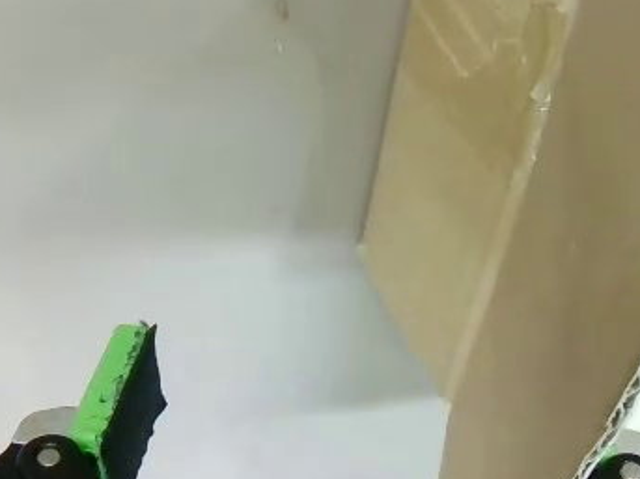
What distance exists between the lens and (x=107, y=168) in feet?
0.877

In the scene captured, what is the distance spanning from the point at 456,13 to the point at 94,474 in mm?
187

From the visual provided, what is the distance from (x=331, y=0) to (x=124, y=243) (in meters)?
0.137

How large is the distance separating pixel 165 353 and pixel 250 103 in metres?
0.137

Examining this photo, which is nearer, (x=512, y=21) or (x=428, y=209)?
(x=512, y=21)

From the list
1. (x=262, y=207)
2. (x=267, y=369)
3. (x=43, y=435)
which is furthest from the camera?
(x=267, y=369)

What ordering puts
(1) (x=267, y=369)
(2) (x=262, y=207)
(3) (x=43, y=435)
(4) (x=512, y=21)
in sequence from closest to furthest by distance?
1. (3) (x=43, y=435)
2. (4) (x=512, y=21)
3. (2) (x=262, y=207)
4. (1) (x=267, y=369)

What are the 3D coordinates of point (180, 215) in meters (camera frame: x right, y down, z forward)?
(-0.061, -0.010, 0.290)

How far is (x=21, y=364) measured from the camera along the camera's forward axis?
0.310 metres

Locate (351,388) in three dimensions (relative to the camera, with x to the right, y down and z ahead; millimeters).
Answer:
(19, 87, 387)

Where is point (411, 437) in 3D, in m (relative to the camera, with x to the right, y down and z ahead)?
(0.061, 0.131, 0.434)

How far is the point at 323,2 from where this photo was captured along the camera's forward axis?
25.5 centimetres

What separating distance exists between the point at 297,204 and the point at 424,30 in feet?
0.325

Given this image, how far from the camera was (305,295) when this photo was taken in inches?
13.24

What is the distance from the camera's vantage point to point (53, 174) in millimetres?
261

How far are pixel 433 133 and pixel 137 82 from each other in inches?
4.53

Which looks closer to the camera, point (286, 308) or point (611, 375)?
point (611, 375)

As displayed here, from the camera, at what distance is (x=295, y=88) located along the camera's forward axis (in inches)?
10.71

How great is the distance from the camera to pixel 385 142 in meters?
0.293

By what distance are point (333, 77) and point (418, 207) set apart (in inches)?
2.57

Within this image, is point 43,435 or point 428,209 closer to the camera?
point 43,435

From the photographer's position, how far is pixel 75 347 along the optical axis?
31.4cm

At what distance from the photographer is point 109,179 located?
270 mm
